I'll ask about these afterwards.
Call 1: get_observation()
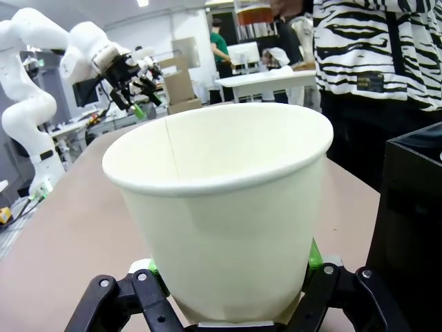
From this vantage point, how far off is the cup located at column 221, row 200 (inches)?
2.4 inches

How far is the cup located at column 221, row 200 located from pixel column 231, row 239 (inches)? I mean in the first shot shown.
0.5 inches

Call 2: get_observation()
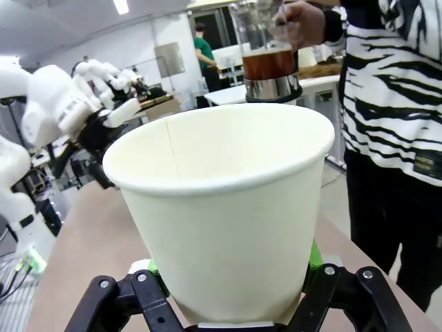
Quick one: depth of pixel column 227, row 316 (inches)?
3.5 inches

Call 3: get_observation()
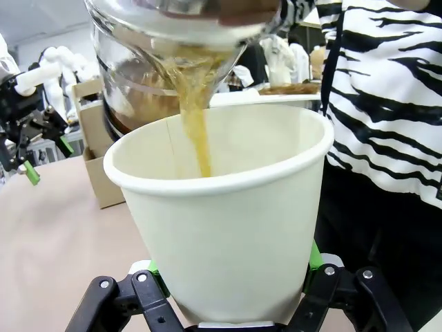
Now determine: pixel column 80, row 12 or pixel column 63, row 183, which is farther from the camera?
pixel column 80, row 12

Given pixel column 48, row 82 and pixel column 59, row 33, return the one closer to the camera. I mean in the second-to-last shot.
pixel column 48, row 82

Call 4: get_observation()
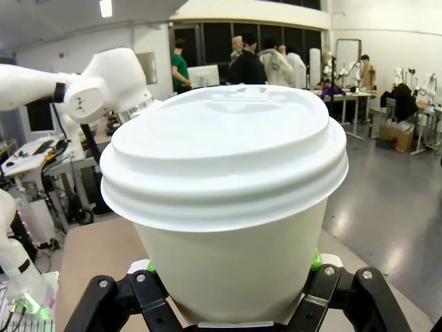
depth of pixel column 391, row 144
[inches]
154.7 inches

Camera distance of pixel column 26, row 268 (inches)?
23.2 inches

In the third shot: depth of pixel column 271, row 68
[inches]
118.8 inches

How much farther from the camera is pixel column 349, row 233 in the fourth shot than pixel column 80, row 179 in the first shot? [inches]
57.9 inches

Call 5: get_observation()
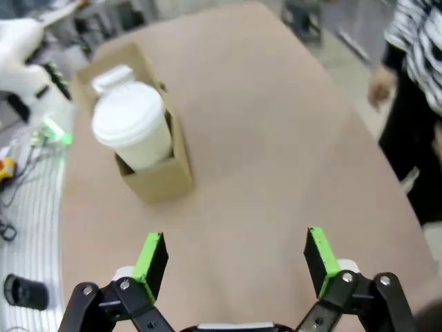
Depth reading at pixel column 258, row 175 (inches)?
15.5 inches

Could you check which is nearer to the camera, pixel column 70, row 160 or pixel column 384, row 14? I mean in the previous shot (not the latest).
pixel column 70, row 160

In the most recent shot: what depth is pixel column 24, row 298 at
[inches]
15.8 inches

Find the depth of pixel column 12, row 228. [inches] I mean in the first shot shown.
27.0 inches

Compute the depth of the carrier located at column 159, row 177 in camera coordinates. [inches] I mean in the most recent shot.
13.6 inches

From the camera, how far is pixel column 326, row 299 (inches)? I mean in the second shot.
3.1 inches

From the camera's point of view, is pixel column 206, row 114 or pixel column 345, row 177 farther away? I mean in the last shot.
pixel column 206, row 114

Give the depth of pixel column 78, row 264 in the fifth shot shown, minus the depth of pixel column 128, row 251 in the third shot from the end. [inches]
2.1 inches

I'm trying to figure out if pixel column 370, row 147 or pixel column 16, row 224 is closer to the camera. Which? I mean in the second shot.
pixel column 370, row 147

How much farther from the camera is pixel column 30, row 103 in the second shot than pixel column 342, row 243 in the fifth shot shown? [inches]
3.7 inches

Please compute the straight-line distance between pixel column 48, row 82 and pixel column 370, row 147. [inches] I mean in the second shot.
24.3 inches

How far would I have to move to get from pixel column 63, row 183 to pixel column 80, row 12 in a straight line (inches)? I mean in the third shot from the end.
209.7 inches

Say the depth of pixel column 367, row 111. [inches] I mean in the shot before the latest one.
185.6 inches

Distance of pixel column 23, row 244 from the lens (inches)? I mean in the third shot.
12.3 inches

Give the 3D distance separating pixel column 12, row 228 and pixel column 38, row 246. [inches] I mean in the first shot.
23.9 inches

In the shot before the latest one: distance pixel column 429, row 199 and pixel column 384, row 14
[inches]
179.3 inches

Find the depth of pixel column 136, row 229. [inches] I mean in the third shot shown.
14.0 inches

